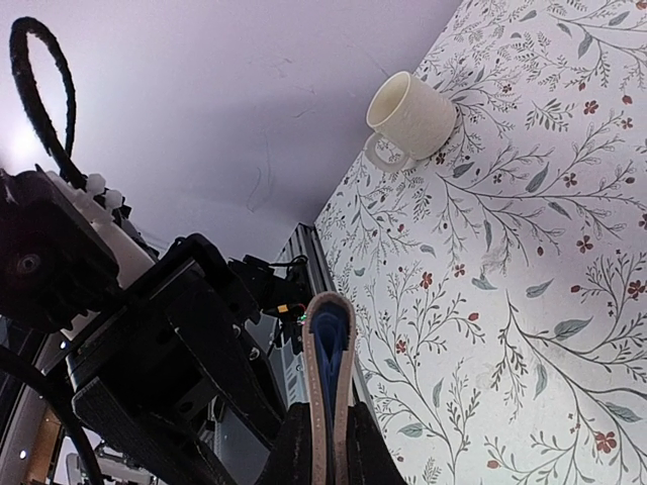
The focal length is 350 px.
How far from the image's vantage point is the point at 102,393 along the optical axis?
96mm

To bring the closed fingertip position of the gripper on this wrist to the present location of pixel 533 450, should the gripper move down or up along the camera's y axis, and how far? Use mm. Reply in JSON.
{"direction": "down", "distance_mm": 99}

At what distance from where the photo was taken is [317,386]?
0.266 feet

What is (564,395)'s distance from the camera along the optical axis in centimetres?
18.5

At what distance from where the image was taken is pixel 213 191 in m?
0.702

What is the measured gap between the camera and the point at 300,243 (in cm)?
71.2

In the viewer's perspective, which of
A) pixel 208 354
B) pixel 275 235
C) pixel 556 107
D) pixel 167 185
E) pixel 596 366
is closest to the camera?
pixel 208 354

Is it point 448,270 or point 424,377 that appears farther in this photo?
point 448,270

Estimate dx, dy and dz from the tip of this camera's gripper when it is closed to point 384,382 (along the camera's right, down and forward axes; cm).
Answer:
(6.4, 10.3, 25.9)

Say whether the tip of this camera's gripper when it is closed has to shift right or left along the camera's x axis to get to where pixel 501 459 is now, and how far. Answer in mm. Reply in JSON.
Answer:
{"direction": "right", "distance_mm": 133}

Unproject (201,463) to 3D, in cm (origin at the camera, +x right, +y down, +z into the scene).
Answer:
(-5.2, 9.3, 11.7)

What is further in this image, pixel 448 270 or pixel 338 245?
pixel 338 245

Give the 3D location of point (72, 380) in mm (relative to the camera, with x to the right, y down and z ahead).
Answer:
(-98, 54, 101)

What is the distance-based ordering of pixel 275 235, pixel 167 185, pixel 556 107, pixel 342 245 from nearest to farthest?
pixel 556 107, pixel 342 245, pixel 167 185, pixel 275 235

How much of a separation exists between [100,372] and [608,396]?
28.0 centimetres

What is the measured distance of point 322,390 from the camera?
0.269 ft

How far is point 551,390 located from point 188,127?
2.266 feet

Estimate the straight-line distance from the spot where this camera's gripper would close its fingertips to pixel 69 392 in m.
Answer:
0.110

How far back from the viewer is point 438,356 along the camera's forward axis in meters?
0.306

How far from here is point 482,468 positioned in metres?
0.211

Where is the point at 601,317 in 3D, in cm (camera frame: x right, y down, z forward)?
(19.4, 5.4, 18.4)

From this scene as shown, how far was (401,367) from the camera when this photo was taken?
34.2 cm

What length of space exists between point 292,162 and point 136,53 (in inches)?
15.40

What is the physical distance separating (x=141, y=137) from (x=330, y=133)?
0.389m

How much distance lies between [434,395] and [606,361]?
162 millimetres

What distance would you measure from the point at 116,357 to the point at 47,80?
72.2cm

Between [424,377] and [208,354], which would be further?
[424,377]
